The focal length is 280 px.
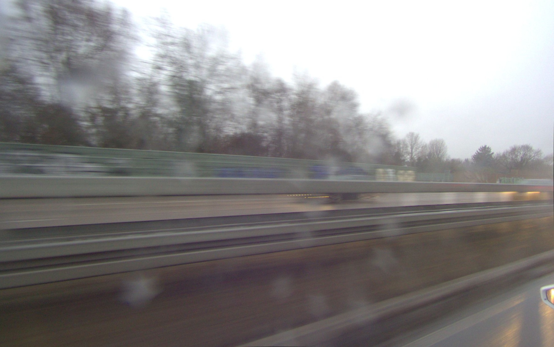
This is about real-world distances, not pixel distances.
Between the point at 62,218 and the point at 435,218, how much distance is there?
541 centimetres

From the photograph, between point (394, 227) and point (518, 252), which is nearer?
point (394, 227)

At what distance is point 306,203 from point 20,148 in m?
16.9

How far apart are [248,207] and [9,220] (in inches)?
85.7

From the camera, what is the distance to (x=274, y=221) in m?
4.01

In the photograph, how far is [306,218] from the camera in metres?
4.04

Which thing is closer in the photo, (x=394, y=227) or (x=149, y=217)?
(x=149, y=217)

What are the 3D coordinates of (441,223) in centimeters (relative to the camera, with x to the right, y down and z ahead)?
(295, 83, 517)

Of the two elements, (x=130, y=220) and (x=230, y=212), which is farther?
(x=230, y=212)

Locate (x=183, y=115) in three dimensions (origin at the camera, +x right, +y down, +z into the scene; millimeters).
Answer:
(-7143, -4300, 21293)

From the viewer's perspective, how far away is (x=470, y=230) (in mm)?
7001

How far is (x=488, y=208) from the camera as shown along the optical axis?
626 cm

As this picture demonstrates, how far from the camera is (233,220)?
3877 millimetres

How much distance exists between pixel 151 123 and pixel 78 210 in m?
21.4

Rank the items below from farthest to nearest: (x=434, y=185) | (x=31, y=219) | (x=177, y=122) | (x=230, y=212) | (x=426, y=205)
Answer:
1. (x=177, y=122)
2. (x=426, y=205)
3. (x=434, y=185)
4. (x=230, y=212)
5. (x=31, y=219)

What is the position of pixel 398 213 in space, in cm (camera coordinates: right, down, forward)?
(225, 69, 537)

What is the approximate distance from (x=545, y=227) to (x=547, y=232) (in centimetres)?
96

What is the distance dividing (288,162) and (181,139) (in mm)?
8339

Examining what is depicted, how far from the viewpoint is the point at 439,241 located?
19.9ft

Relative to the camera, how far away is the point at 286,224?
3.81 m

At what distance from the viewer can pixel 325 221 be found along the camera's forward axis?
391cm

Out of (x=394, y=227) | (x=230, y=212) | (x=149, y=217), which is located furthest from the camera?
(x=394, y=227)

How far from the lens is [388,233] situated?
4.32 m
